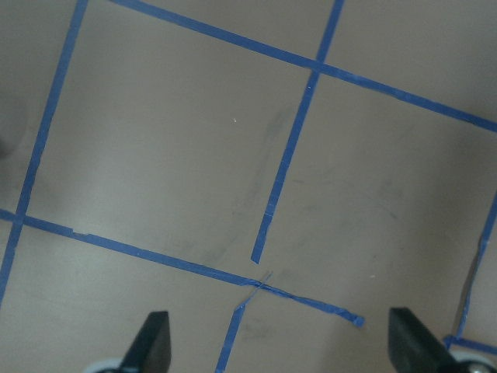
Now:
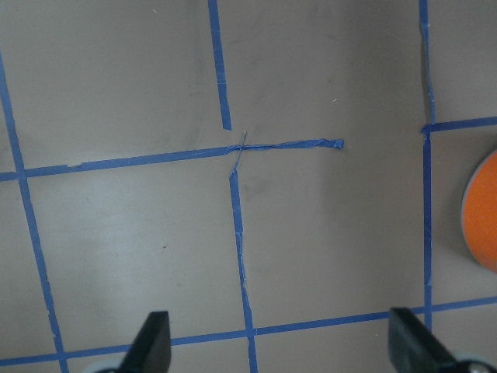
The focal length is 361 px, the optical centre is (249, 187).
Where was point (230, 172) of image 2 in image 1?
[238, 306]
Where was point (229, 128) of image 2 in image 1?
[256, 261]
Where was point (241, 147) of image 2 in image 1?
[261, 285]
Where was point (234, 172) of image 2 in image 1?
[242, 306]
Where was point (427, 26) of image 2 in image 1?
[486, 242]
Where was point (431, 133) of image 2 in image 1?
[452, 344]
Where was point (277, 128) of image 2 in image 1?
[304, 281]
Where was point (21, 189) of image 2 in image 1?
[10, 234]
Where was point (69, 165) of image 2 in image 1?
[74, 231]
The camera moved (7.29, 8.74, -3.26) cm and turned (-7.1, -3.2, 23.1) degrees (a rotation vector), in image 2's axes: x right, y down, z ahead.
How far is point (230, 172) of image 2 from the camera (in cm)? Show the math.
Match in image 1: (238, 306)
Lens distortion: small
With the camera's turn undone = (238, 306) rotated by (7.1, 3.2, -23.1) degrees = (295, 251)
Shift in y = 251 − 172 = 79 px
Pixels from centre = 251 − 187 = 64 px
Depth = (focal length × move down − pixels from centre × move ahead) / shift = (361 × 8.74 − 64 × (-3.26)) / 79 = (3155.14 − (-208.64)) / 79 = 3363.78 / 79 = 42.6 cm
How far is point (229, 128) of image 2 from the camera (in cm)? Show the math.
Match in image 1: (256, 261)
Lens distortion: small
With the camera's turn undone = (256, 261) rotated by (7.1, 3.2, -23.1) degrees = (295, 204)
Shift in y = 204 − 128 = 76 px
Pixels from centre = 204 − 187 = 17 px
Depth = (focal length × move down − pixels from centre × move ahead) / shift = (361 × 8.74 − 17 × (-3.26)) / 76 = (3155.14 − (-55.42)) / 76 = 3210.56 / 76 = 42.2 cm
